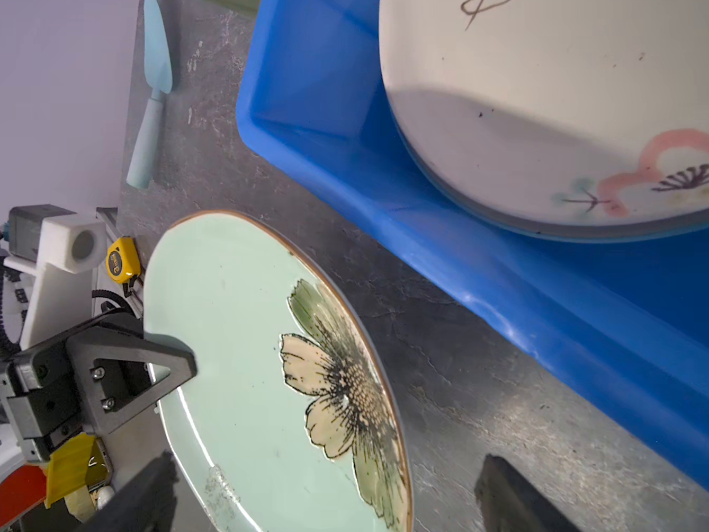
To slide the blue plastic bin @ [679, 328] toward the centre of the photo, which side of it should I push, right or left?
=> right
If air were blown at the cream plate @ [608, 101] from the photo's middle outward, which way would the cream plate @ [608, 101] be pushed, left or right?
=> right
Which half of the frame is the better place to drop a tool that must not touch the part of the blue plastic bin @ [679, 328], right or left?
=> left
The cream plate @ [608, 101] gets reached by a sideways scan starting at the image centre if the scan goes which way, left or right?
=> right
